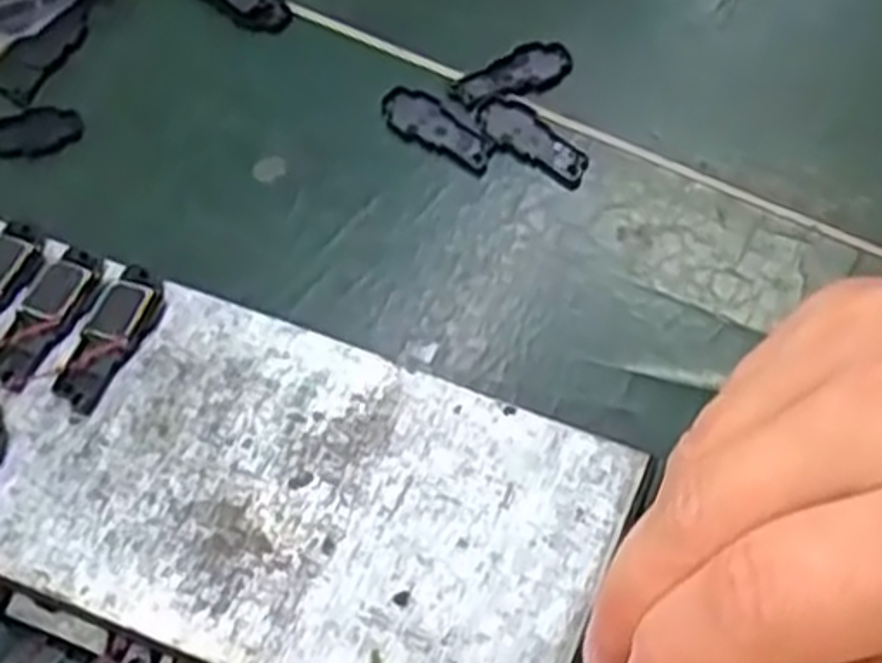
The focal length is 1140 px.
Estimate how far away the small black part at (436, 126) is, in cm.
34.7
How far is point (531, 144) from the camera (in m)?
0.342
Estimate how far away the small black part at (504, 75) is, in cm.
35.9
